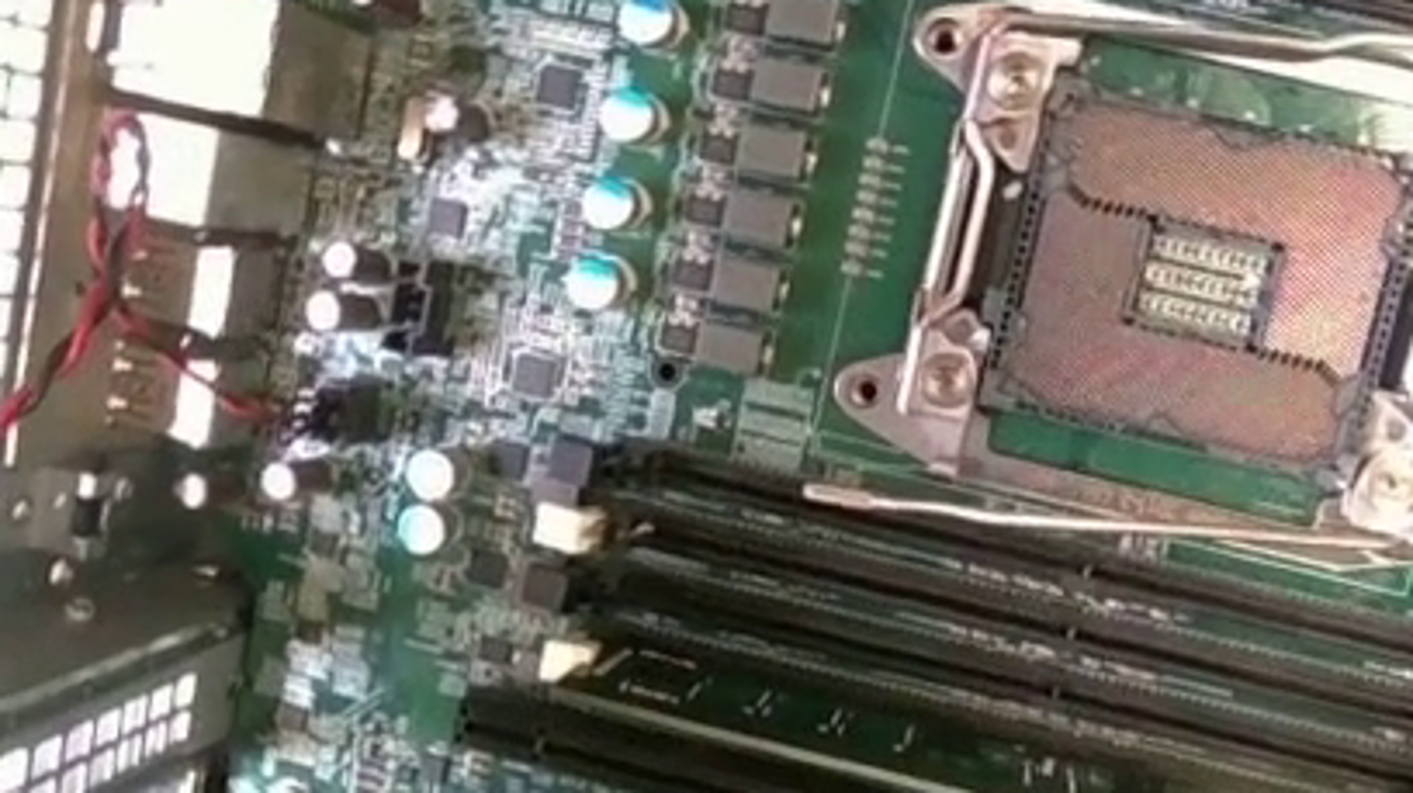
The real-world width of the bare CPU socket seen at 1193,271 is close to 5.7 cm.
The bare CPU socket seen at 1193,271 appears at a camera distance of 20.9 cm.
